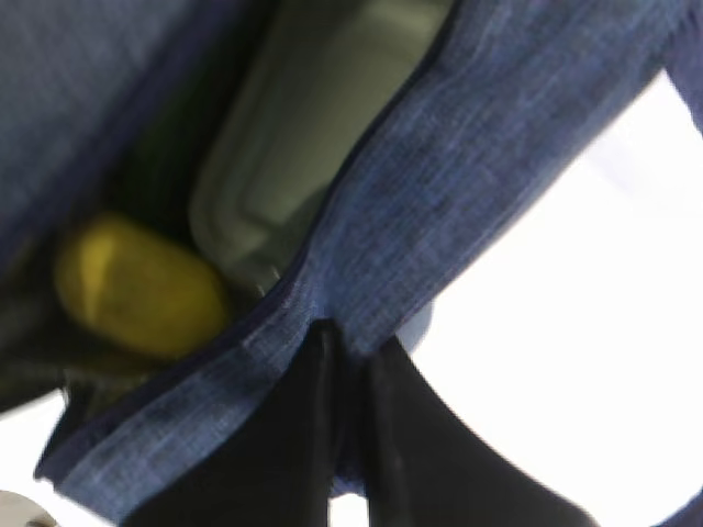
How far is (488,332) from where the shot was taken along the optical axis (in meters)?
0.25

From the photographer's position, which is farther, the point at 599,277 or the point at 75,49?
the point at 599,277

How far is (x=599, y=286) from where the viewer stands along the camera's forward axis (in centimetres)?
23.8

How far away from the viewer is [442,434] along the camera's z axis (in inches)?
2.97

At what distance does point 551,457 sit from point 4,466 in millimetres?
313

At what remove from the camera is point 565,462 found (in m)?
0.25

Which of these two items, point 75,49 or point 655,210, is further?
point 655,210

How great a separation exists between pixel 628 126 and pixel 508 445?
0.500 ft

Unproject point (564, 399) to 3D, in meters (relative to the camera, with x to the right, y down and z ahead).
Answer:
(0.095, 0.071, 0.246)

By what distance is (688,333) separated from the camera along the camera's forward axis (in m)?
0.23

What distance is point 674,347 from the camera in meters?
0.23

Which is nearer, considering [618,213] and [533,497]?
[533,497]

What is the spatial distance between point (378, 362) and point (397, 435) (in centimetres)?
2.2

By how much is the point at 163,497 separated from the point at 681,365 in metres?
0.23

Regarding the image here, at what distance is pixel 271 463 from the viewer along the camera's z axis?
0.07m

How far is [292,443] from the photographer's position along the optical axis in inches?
2.88

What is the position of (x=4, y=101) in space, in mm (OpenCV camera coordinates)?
(-102, -42, 159)

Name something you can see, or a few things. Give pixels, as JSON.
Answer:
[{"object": "lunch box", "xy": [309, 144]}, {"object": "lemon", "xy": [137, 288]}]
